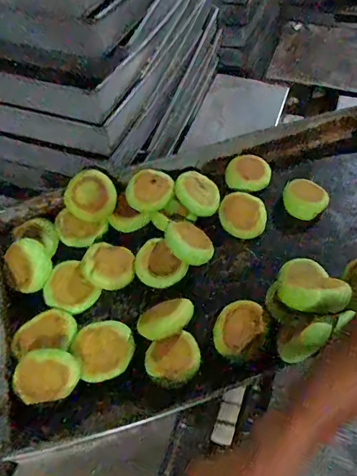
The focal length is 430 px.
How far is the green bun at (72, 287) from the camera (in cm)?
64.0
